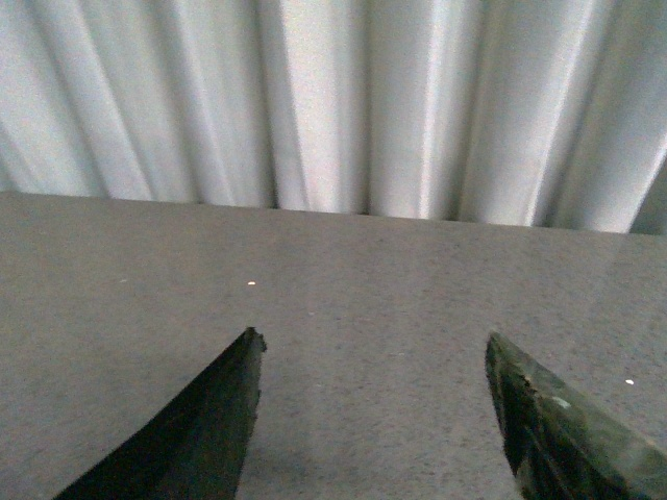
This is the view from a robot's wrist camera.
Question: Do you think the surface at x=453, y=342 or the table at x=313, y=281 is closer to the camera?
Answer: the surface at x=453, y=342

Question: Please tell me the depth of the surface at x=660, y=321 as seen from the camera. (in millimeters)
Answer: 415 millimeters

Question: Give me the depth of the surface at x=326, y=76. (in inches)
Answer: 19.4 inches

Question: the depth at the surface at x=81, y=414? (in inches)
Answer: 13.2 inches

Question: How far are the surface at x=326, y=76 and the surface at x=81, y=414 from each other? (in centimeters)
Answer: 42.4 centimeters

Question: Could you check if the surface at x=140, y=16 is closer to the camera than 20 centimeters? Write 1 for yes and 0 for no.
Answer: 0

